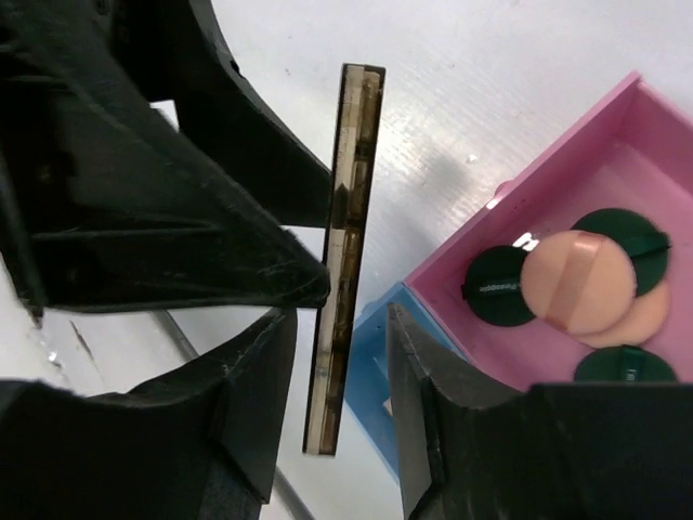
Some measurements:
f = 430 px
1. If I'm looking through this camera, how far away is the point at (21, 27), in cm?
roughly 9.2 centimeters
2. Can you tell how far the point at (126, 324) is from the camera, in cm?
roughly 41.5 centimeters
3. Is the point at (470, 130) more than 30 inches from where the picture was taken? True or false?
false
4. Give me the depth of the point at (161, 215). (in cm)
roughly 11.8 centimeters
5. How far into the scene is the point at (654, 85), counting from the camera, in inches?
roughly 10.0 inches
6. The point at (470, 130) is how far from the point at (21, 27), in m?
roughly 0.259 meters
